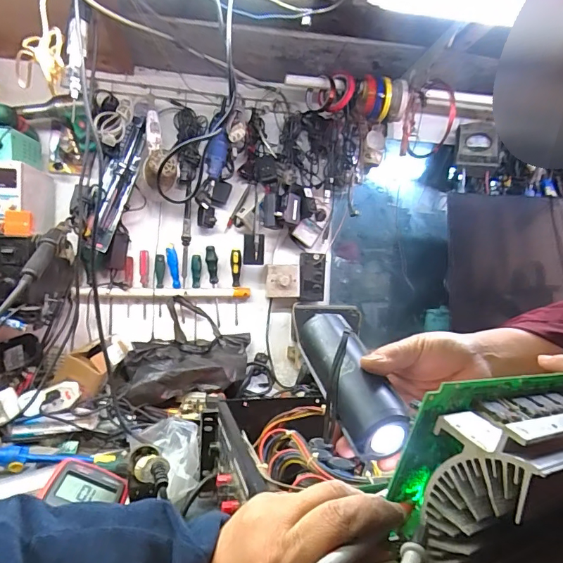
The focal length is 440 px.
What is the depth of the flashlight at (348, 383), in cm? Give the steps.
Opposite edges: (314, 314), (394, 454)
True size ≈ 14.8 cm
Size in the image = sqrt((394 - 314)^2 + (454 - 314)^2) = 161 px
Depth = focal length * true size / size in the image = 440 * 14.8 / 161 = 40.4 cm
